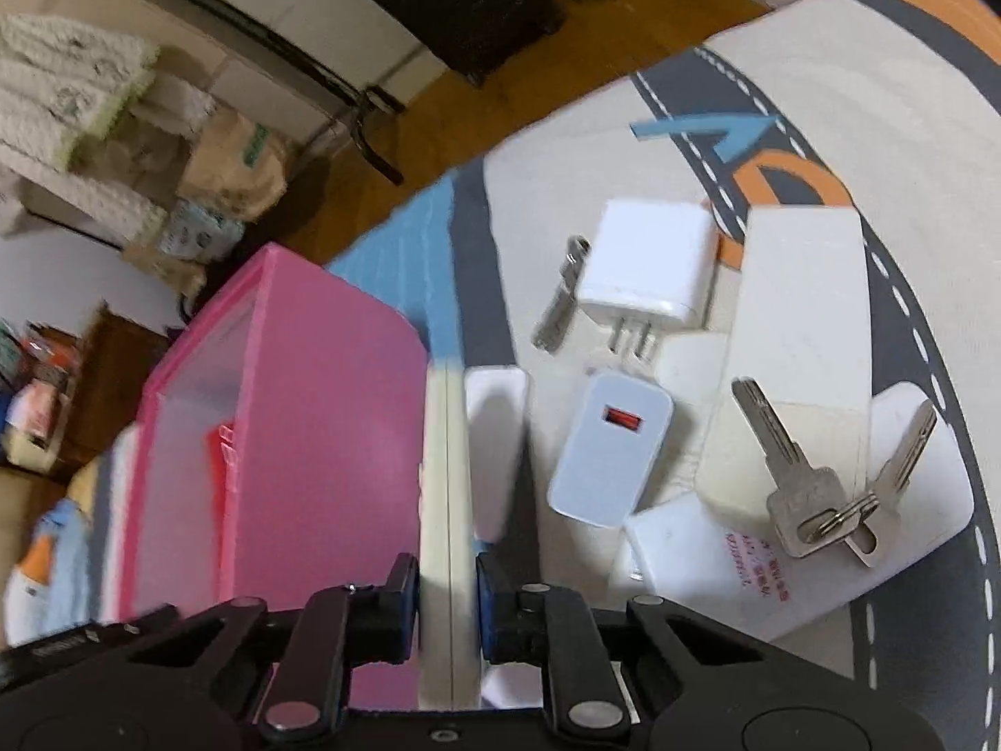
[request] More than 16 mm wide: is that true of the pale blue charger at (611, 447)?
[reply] Yes.
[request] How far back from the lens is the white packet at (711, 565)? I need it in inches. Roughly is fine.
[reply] Roughly 6 in.
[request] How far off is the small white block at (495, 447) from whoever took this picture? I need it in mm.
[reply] Roughly 242 mm.
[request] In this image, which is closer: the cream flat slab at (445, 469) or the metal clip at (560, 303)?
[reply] The cream flat slab.
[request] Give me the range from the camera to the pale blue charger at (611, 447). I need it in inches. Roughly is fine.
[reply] Roughly 6 in.
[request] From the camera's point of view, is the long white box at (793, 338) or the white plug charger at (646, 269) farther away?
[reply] The white plug charger.
